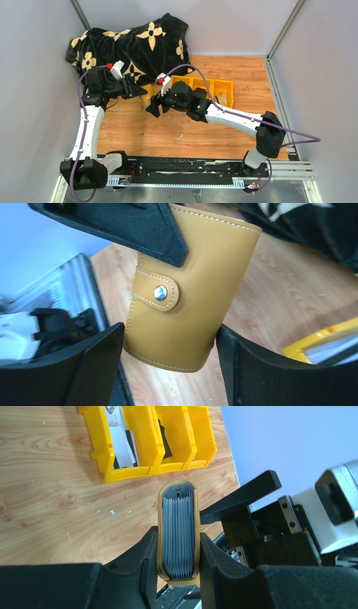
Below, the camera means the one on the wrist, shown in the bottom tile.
Question: Let's figure out how wide the card holder located at <179, 511> is.
1: 0.016 metres 2: 0.049 metres 3: 0.028 metres
Answer: 3

Question: How long is the card holder located at <179, 511> physically?
1: 0.073 metres 2: 0.043 metres
Answer: 1

Question: Based on this photo, what's the distance between the yellow bin tray located at <126, 474> and the pale card located at <122, 448>?
1: 0.046 metres 2: 0.069 metres 3: 0.020 metres 4: 0.030 metres
Answer: 2

Question: Find the depth of the pale card located at <122, 448>.
1: 0.182 metres 2: 0.397 metres
Answer: 2

